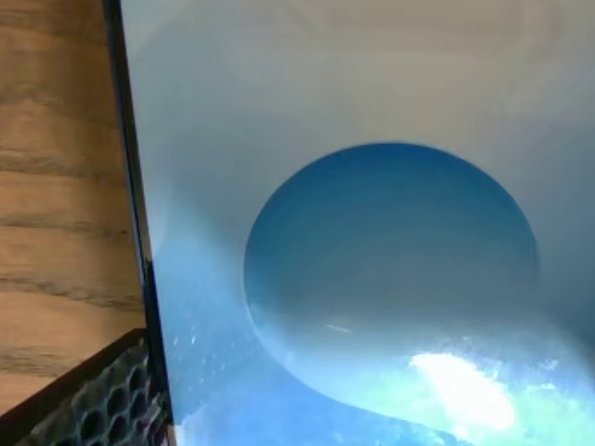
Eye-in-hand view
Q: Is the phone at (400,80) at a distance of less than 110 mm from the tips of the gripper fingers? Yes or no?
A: Yes
